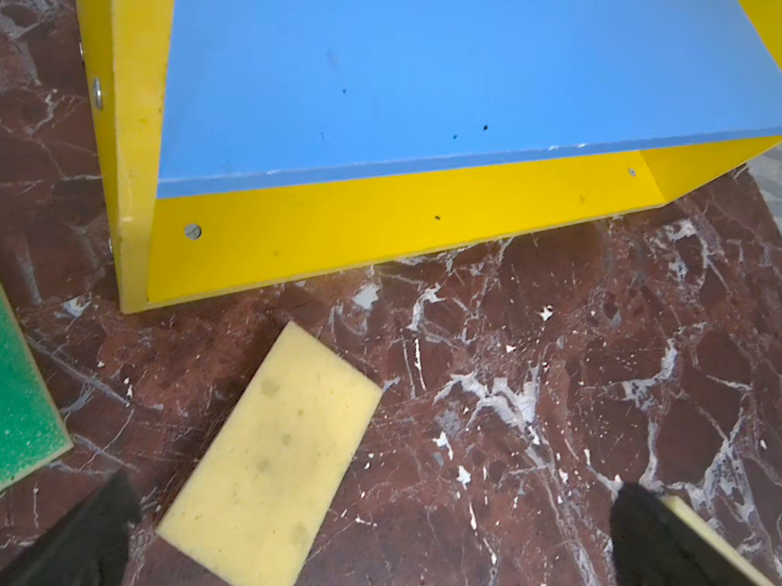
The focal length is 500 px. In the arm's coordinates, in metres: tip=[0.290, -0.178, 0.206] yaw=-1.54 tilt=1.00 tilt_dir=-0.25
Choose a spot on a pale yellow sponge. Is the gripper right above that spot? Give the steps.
Pale yellow sponge: at (245, 517)
Where the gripper would land: (213, 510)
Gap right in the picture ~ 0.016 m
Gap up in the picture ~ -0.002 m
Picture right, in the arm's axes = (cos(yaw), sin(yaw)) = (cos(-1.54), sin(-1.54)) = (0.031, -1.000)
Picture up, in the arm's axes = (-sin(yaw), cos(yaw)) = (1.000, 0.031)
Move = gap right * picture right + gap up * picture up = 0.016 * (0.031, -1.000) + (-0.002) * (1.000, 0.031) = (-0.002, -0.016) m
Goal = tip + move = (0.290, -0.178) + (-0.002, -0.016) = (0.288, -0.194) m
Length of the move = sqrt((-0.002)**2 + (-0.016)**2) = 0.016 m
Lined up (within 0.02 m)? 0.016 < 0.02, so yes
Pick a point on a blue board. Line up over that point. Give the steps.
Blue board: at (423, 12)
Where the gripper would land: (213, 510)
Gap right in the picture ~ 0.058 m
Gap up in the picture ~ 0.210 m
Picture right, in the arm's axes = (cos(yaw), sin(yaw)) = (cos(-1.54), sin(-1.54)) = (0.031, -1.000)
Picture up, in the arm's axes = (-sin(yaw), cos(yaw)) = (1.000, 0.031)
Move = gap right * picture right + gap up * picture up = 0.058 * (0.031, -1.000) + 0.210 * (1.000, 0.031) = (0.212, -0.051) m
Goal = tip + move = (0.290, -0.178) + (0.212, -0.051) = (0.502, -0.229) m
Length of the move = sqrt(0.212**2 + (-0.051)**2) = 0.218 m
Lined up before moving (within 0.02 m)? 0.218 >= 0.02, so no
